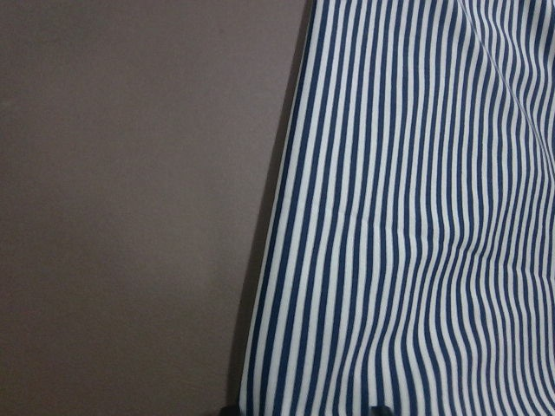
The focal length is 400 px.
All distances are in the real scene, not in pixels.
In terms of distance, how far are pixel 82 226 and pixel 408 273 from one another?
0.467 ft

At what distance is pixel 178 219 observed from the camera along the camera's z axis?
0.160 metres

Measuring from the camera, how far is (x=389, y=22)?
217mm

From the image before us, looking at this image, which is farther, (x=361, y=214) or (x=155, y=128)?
(x=361, y=214)

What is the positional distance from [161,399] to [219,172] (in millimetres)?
89

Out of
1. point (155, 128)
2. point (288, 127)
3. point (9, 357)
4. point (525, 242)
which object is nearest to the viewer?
point (9, 357)

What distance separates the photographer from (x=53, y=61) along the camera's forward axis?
15.4cm

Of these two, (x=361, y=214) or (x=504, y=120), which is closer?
(x=361, y=214)

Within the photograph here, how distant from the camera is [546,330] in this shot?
21.9cm

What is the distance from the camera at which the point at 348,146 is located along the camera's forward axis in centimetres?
19.3

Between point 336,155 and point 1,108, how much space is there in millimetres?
136

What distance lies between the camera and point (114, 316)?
146 mm

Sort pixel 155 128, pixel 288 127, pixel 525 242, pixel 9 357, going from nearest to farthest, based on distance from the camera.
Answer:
pixel 9 357
pixel 155 128
pixel 288 127
pixel 525 242

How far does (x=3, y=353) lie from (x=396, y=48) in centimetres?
22.1

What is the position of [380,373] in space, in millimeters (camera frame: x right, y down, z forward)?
(45, 72, 177)

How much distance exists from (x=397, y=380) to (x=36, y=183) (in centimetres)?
16.7

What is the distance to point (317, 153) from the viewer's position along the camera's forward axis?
18.6 centimetres

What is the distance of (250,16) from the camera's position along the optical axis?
0.189m

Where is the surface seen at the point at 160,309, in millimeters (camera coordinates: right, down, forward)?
(-44, 37, 152)

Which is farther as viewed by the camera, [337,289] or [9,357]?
[337,289]

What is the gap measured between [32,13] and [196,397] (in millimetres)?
160

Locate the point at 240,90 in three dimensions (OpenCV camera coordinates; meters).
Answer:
(-0.017, -0.054, 0.180)

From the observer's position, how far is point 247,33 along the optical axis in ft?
0.613
